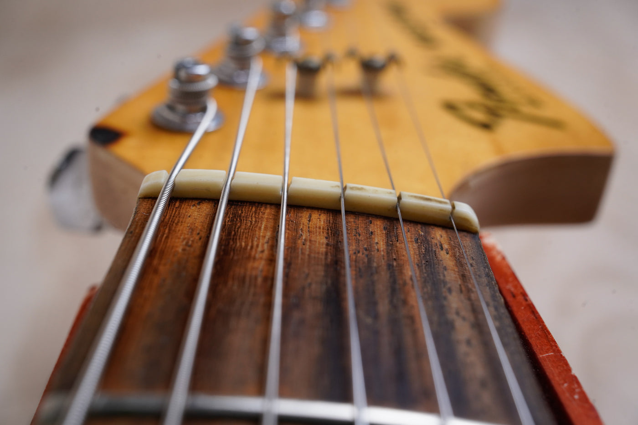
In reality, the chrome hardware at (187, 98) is 10mm wide.
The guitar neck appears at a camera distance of 69mm.
